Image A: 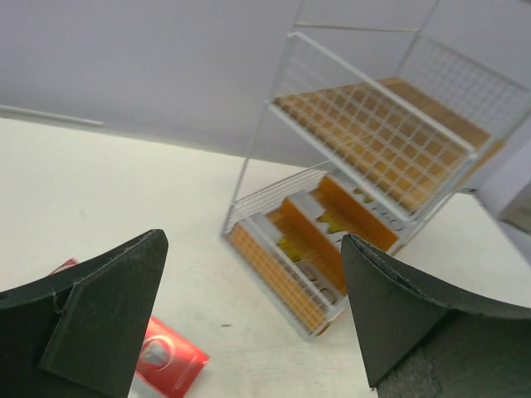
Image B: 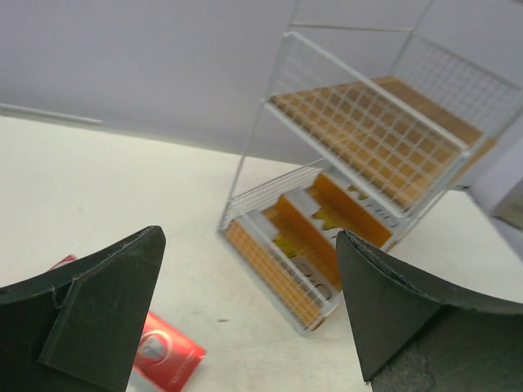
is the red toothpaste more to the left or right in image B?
left
